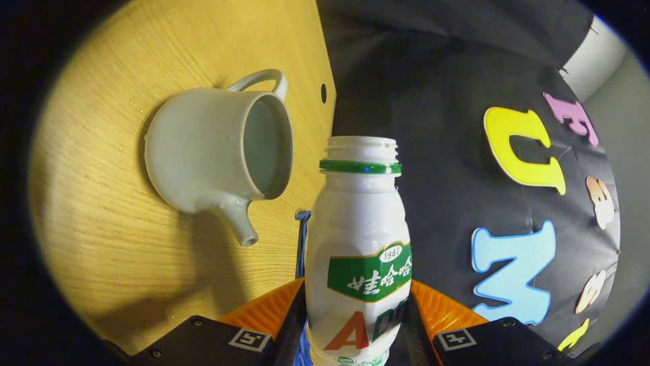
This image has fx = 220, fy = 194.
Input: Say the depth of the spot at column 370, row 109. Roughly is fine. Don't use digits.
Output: Fifty-four centimetres.
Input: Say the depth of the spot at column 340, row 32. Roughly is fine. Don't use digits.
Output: Fifty-two centimetres.
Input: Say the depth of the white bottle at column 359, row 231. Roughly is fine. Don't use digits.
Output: Eight centimetres.
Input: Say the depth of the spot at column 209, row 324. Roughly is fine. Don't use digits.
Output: Six centimetres.
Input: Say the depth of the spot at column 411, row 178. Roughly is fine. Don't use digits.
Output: Forty-five centimetres.
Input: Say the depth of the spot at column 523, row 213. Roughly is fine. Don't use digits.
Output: Thirty-four centimetres.
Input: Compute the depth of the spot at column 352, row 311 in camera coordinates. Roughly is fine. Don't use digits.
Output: Eight centimetres.
